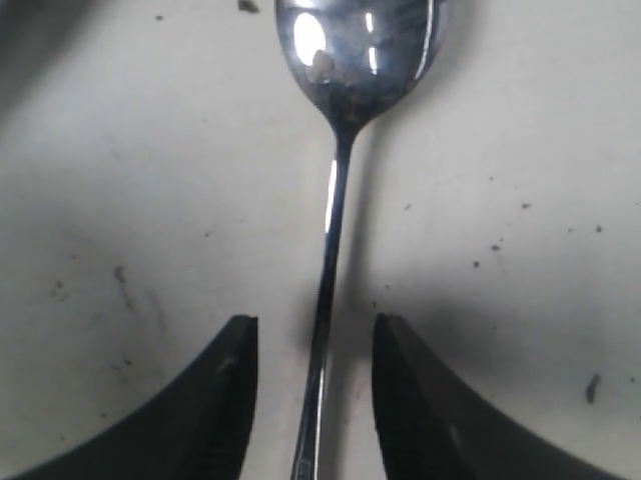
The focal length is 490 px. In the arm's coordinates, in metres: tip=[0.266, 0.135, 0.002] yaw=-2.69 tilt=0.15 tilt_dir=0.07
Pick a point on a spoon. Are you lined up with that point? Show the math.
Spoon: pixel (357, 54)
Where the gripper would land: (323, 323)
Offset right in the image: about 0.006 m
Offset up in the image: about 0.068 m
Image right, in the arm's axes = (cos(yaw), sin(yaw)) = (cos(-2.69), sin(-2.69)) = (-0.900, -0.436)
Image up, in the arm's axes = (-sin(yaw), cos(yaw)) = (0.436, -0.900)
Move = offset right * image right + offset up * image up = 0.006 * (-0.900, -0.436) + 0.068 * (0.436, -0.900) = (0.024, -0.064) m
Target = tip + move = (0.266, 0.135) + (0.024, -0.064) = (0.290, 0.071) m
Distance to move = sqrt(0.024^2 + (-0.064)^2) = 0.068 m
Lined up (within 0.02 m)? 0.068 >= 0.02, so no
